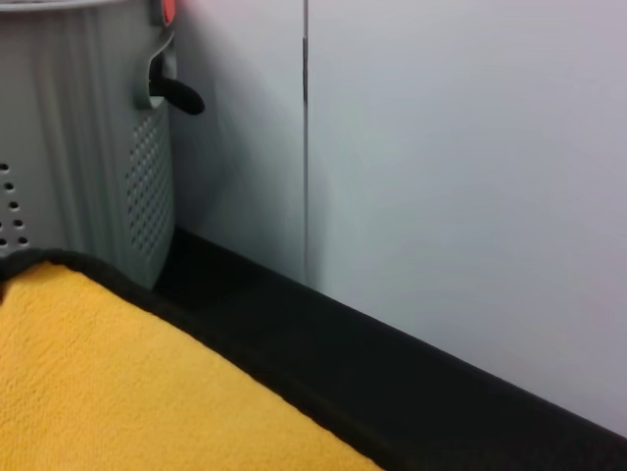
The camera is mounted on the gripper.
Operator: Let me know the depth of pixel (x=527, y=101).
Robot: 13.3 inches
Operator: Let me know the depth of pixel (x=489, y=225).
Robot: 15.0 inches
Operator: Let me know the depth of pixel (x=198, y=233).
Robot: 22.3 inches
